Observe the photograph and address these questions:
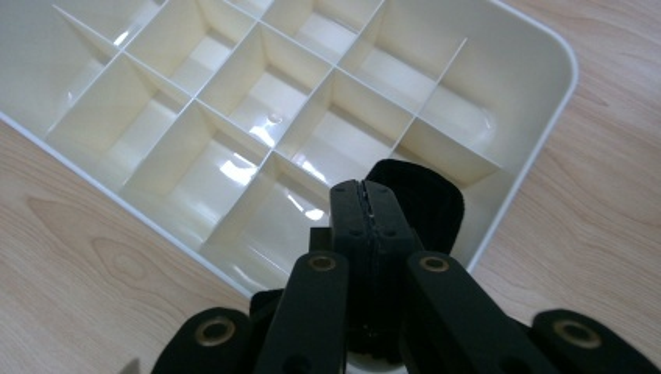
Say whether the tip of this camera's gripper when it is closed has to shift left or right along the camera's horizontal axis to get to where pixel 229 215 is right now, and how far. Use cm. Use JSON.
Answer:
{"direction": "left", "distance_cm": 6.6}

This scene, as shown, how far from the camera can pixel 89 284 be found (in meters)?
0.226

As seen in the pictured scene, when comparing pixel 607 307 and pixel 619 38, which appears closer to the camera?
pixel 607 307

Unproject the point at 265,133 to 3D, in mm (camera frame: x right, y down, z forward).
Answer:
(-47, -40, 249)

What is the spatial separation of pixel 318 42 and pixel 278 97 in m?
0.055

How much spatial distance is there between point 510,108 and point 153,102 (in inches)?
10.24

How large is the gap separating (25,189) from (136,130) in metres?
0.085

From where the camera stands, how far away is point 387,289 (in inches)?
3.12

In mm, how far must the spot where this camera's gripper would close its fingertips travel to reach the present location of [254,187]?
107

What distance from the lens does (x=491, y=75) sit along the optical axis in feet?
0.741

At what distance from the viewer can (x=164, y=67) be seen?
24.8 cm

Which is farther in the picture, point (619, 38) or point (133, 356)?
point (619, 38)

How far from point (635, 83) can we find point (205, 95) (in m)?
0.321

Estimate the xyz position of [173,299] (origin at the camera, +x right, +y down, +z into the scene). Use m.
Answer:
(-0.103, 0.075, 0.224)

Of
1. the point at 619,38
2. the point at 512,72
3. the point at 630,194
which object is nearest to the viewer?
the point at 512,72

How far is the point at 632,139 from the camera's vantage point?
25.1 centimetres

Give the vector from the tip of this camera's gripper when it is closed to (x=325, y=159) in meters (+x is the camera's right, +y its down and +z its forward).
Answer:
(-0.012, -0.029, 0.133)

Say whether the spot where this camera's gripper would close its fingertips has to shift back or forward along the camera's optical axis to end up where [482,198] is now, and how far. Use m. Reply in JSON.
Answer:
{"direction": "forward", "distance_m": 0.085}

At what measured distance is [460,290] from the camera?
64 mm

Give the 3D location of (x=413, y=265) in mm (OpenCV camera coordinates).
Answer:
(18, 17, 72)

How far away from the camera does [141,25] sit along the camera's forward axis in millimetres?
263

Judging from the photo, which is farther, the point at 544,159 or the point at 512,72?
the point at 544,159

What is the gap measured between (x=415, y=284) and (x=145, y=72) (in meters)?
0.234

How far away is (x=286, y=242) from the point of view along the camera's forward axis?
23.3 cm

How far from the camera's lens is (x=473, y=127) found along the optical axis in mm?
251

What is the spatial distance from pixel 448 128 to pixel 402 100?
40 mm

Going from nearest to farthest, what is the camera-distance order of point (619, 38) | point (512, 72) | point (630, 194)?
1. point (512, 72)
2. point (630, 194)
3. point (619, 38)
